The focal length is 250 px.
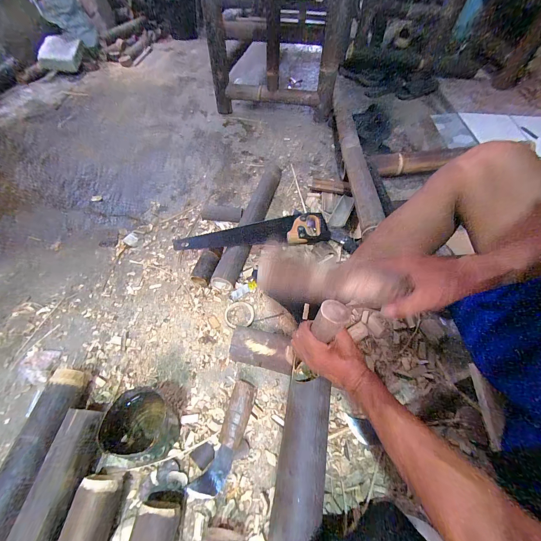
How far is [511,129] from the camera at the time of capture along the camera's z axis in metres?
1.132

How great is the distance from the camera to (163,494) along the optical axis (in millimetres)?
425

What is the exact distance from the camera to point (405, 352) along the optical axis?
58.3 centimetres

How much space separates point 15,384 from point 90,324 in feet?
0.559

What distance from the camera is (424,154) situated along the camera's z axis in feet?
2.977

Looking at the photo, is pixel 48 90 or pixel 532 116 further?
pixel 48 90

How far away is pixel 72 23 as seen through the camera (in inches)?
54.25

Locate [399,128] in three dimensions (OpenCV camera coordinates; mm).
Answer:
(609, -670, 1160)

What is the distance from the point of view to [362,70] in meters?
1.185

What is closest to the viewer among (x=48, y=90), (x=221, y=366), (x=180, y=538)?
(x=180, y=538)

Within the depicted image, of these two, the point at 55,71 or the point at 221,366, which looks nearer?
the point at 221,366

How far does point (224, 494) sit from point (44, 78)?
6.914 ft

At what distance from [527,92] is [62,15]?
7.730ft

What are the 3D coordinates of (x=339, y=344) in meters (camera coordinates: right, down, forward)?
(0.109, 0.116, 0.390)

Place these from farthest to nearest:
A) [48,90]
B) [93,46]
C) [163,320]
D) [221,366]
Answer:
[93,46]
[48,90]
[163,320]
[221,366]

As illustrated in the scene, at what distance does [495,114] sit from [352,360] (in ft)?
4.709

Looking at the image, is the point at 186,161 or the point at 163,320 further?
the point at 186,161

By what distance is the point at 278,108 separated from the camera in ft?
4.266

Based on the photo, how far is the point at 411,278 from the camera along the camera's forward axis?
1.042ft

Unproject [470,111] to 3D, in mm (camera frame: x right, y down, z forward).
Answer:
(919, -732, 1134)

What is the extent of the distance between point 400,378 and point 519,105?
138.1cm

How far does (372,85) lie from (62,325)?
1.635 m

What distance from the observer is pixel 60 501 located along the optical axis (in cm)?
39.3
